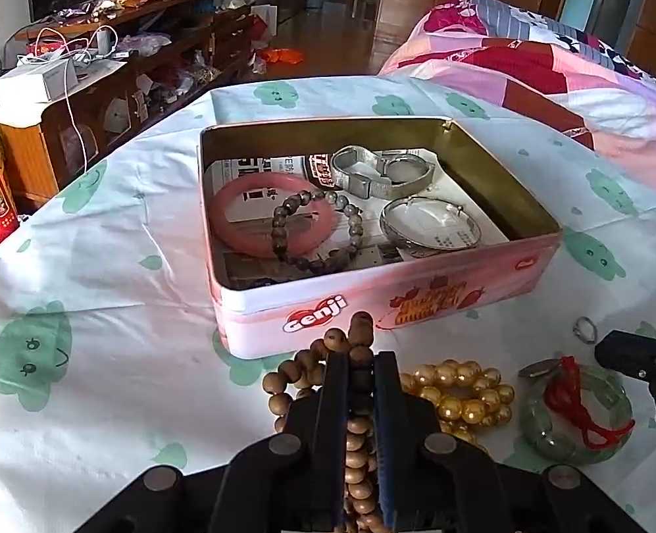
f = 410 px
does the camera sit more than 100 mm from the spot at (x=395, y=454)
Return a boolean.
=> False
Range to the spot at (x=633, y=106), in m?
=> Looks like 0.616 m.
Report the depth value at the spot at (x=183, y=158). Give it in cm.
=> Somewhere near 28.6 cm.
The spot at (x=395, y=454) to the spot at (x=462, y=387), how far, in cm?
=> roughly 10.8 cm
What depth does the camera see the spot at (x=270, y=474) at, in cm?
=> It's about 6.8 cm away.
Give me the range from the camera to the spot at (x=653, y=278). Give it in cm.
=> Looks like 25.0 cm.
